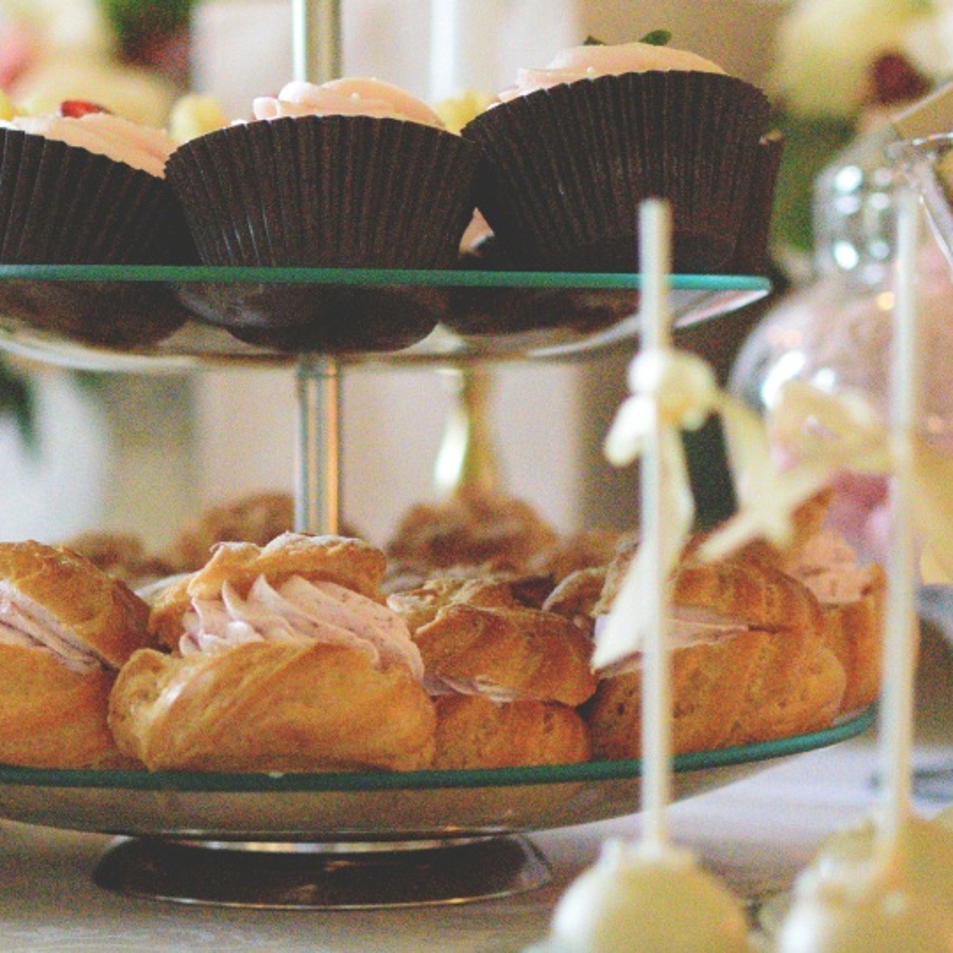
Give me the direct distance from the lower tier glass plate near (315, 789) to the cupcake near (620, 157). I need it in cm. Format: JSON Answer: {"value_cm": 17.1}
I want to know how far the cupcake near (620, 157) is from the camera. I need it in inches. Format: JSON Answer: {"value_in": 27.6}
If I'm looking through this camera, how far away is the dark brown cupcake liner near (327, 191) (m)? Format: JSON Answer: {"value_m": 0.687}
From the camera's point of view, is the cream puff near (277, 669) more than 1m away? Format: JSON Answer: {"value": false}
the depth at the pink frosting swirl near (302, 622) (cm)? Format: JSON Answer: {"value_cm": 66.3}
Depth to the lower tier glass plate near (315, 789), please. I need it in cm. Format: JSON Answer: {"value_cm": 65.7}
